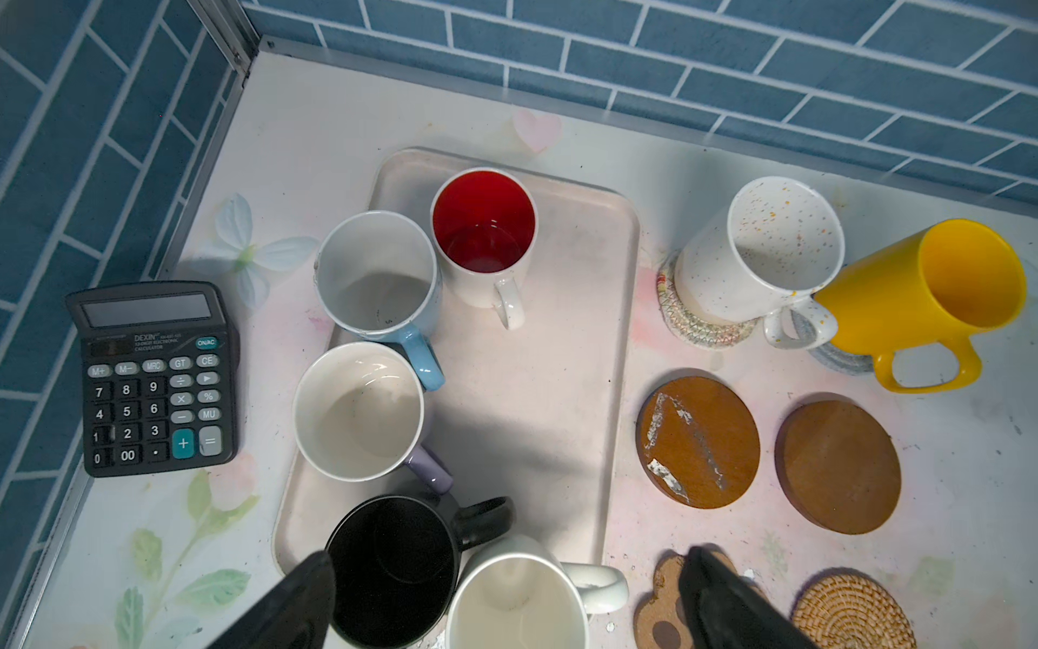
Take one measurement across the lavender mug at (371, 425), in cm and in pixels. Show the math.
Actual size ≈ 10.6 cm
Endpoints: (299, 448), (427, 408)
Size in the image = √((427 - 299)² + (448 - 408)²) = 134 px
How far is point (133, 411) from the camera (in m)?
0.301
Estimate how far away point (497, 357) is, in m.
0.343
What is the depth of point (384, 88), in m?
0.398
